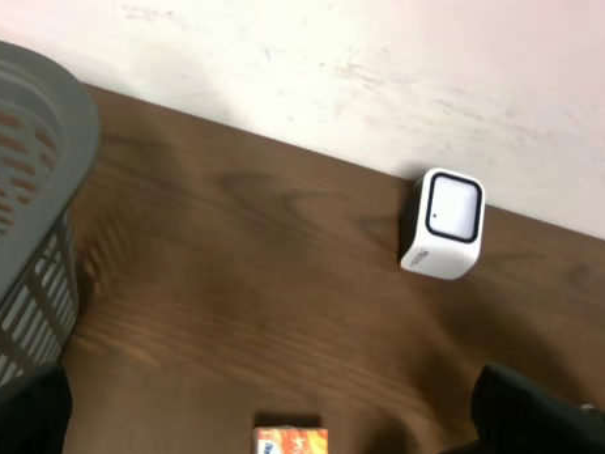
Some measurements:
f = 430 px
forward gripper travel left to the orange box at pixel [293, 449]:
202 mm
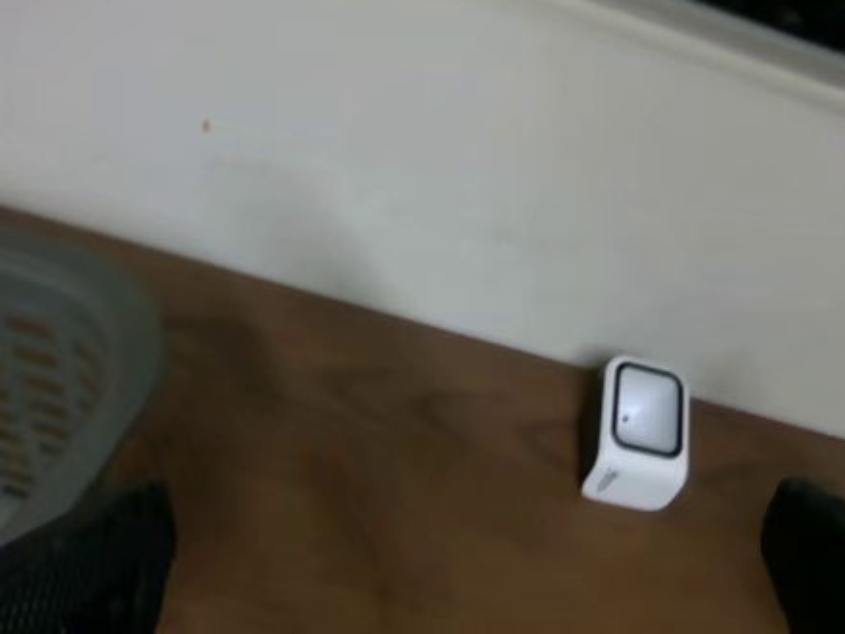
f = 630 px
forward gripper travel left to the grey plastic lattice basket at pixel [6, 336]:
200 mm
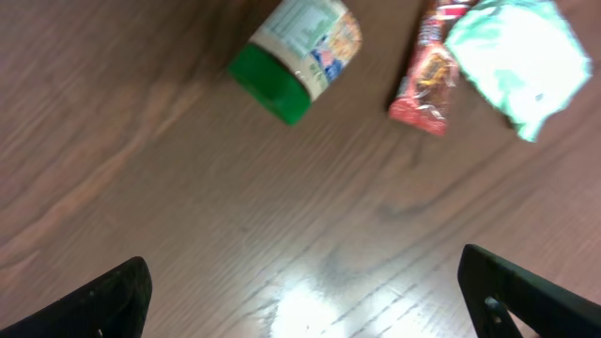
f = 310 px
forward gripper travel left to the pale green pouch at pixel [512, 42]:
192 mm
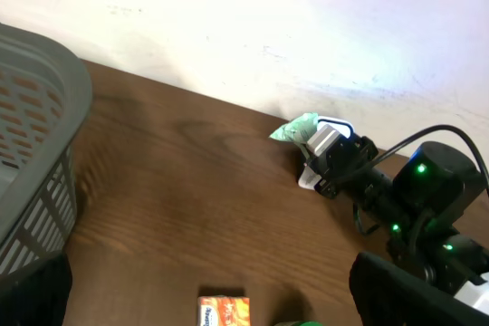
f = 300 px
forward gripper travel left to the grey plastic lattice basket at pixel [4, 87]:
225 mm
